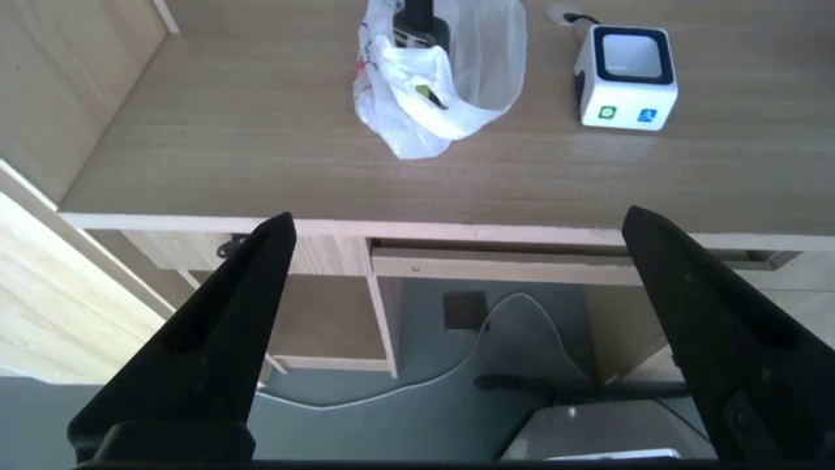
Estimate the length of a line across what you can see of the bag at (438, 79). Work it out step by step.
Physical span ≈ 19.6 cm
Edge pixels: (355, 79), (522, 79)
Apparent span = 522 − 355 = 167 px
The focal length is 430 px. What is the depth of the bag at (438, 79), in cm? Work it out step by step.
Depth = focal length × physical span / apparent span = 430 × 19.6 / 167 = 50.5 cm
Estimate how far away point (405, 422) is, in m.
0.983
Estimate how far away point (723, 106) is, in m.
0.538
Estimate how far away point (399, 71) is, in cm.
38.4
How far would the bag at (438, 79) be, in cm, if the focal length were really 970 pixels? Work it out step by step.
Depth = focal length × physical span / apparent span = 970 × 19.6 / 167 = 113.8 cm
